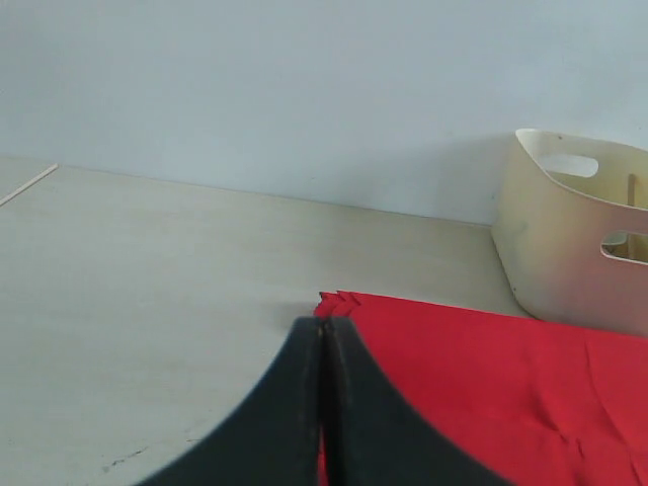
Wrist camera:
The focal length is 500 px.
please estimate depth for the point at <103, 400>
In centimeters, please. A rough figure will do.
36
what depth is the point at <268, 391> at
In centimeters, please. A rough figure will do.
8
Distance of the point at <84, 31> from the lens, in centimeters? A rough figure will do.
63
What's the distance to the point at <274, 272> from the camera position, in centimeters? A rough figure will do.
53
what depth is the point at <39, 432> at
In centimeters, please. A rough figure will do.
34
